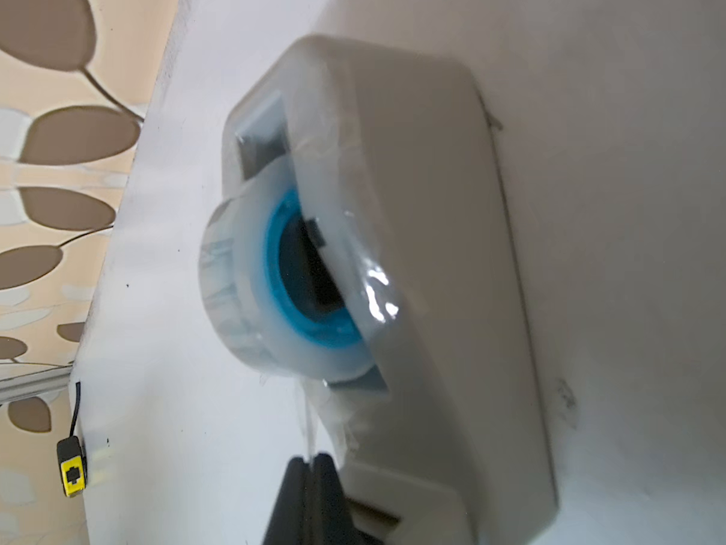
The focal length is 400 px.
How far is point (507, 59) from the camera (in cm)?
10.0
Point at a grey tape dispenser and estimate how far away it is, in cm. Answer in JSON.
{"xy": [438, 270], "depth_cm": 8.3}
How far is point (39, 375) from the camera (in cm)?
78.9
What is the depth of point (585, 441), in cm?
9.3
